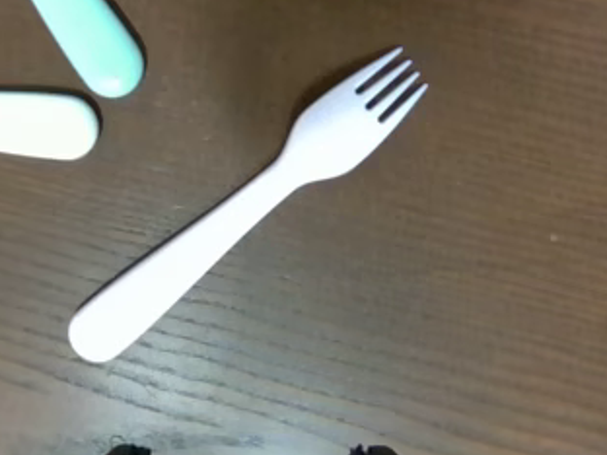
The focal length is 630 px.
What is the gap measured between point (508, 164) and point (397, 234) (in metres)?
0.047

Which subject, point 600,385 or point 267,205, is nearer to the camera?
point 267,205

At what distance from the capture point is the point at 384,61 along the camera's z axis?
0.226 m

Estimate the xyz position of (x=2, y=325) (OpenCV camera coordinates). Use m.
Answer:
(-0.115, 0.037, 0.230)

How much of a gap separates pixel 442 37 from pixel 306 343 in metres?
0.120

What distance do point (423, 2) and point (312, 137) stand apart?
0.060 m

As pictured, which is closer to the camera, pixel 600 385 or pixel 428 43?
pixel 428 43

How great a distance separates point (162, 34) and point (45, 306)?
0.109 meters

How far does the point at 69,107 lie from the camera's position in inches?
8.50

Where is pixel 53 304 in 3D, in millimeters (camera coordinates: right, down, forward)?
(-94, 29, 230)

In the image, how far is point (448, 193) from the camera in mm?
236

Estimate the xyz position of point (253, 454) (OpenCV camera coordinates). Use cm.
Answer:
(-2.0, 8.9, 24.4)

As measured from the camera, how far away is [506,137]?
23.5 cm

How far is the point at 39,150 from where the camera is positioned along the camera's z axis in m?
0.218

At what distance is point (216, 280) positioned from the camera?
0.234 m

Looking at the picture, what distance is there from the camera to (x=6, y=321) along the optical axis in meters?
0.230

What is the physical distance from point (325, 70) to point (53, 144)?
0.099 metres

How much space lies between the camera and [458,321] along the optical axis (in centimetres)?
24.3

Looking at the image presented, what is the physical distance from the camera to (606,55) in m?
0.233

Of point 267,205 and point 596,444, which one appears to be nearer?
point 267,205

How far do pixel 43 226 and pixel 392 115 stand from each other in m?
0.132
